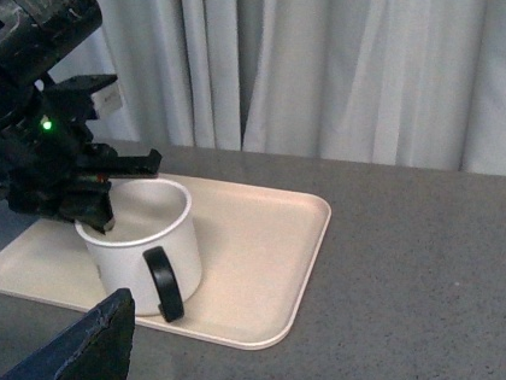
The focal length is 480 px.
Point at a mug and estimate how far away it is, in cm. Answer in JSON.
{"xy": [147, 255], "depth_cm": 37.7}
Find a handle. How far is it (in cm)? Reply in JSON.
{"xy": [171, 307], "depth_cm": 38.2}
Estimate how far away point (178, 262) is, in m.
0.405
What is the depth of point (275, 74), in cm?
61.7
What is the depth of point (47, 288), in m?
0.449
